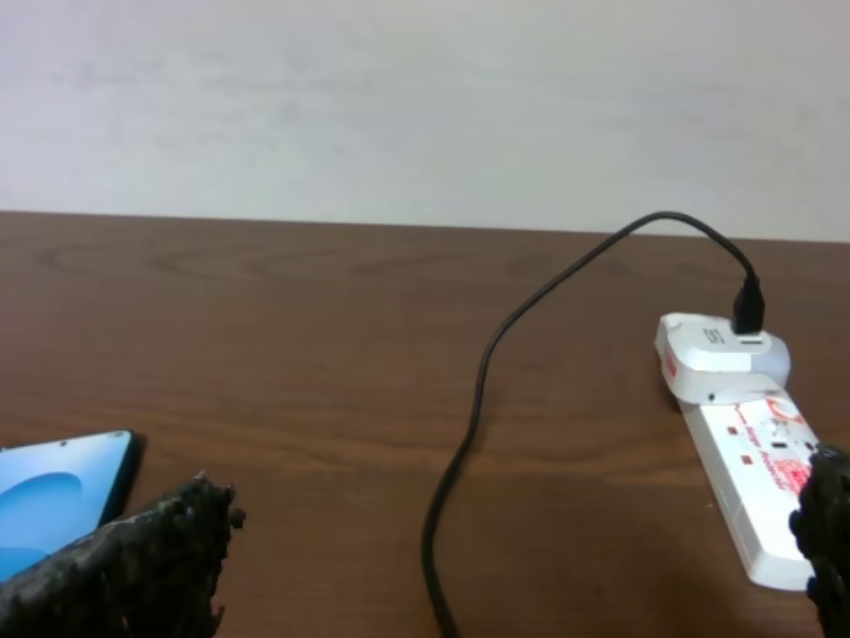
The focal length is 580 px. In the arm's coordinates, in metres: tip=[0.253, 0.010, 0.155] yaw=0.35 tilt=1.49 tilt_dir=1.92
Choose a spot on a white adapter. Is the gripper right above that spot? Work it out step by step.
White adapter: at (725, 369)
Going straight down, the gripper lands: below the image
Gap right in the image ≈ 0.127 m
Gap up in the image ≈ 0.203 m
Image right, in the arm's axes = (cos(yaw), sin(yaw)) = (cos(0.35), sin(0.35)) = (0.939, 0.343)
Image up, in the arm's axes = (-sin(yaw), cos(yaw)) = (-0.343, 0.939)
Move = gap right × image right + gap up × image up = 0.127 × (0.939, 0.343) + 0.203 × (-0.343, 0.939) = (0.050, 0.234) m
Goal = tip + move = (0.253, 0.010) + (0.050, 0.234) = (0.303, 0.244) m
Distance to move = √(0.050² + 0.234²) = 0.239 m
Lined up (within 0.02 m)? 0.239 ≥ 0.02, so no
